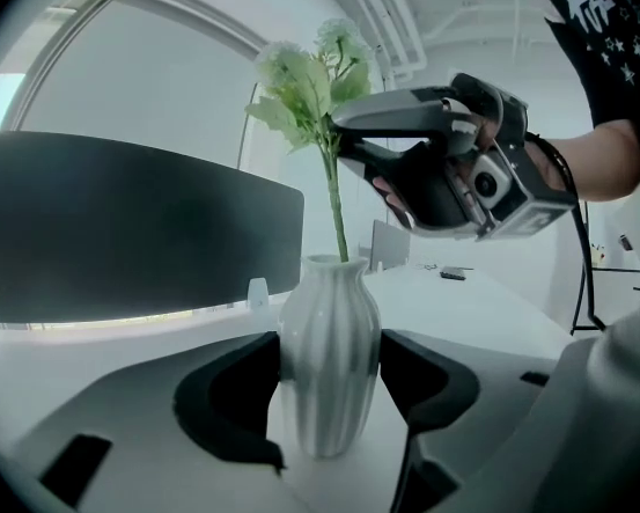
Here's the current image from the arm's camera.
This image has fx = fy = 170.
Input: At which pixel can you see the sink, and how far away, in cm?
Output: I don't see a sink.
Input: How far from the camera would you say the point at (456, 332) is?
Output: 22.8cm
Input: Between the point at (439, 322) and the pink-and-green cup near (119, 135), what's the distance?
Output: The camera can't see the pink-and-green cup from here.
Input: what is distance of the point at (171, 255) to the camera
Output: 20.8cm
